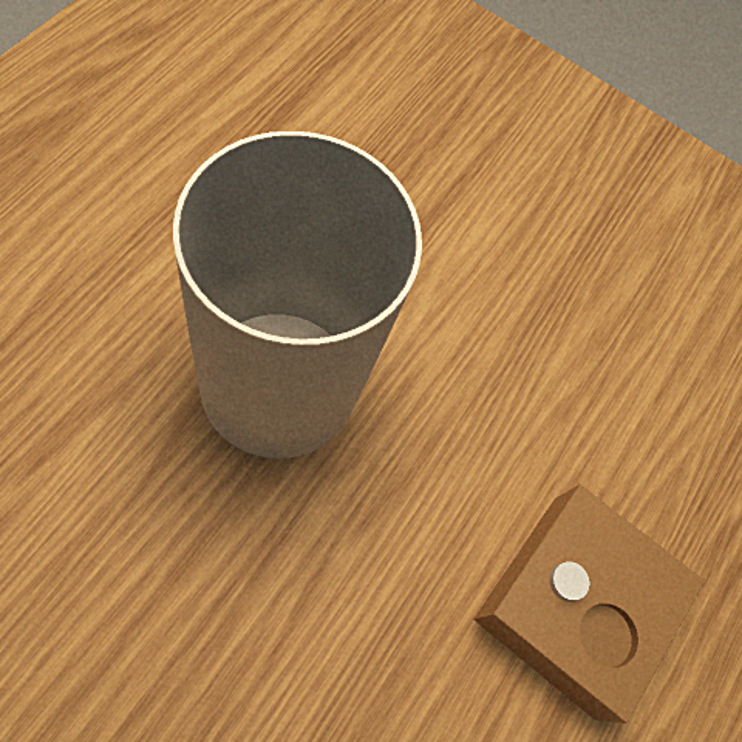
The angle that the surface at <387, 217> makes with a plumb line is 0 degrees.
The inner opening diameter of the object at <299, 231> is 11 cm.
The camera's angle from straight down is 24 degrees.
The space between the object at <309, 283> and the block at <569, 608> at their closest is 15 cm.
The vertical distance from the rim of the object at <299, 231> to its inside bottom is 20 cm.
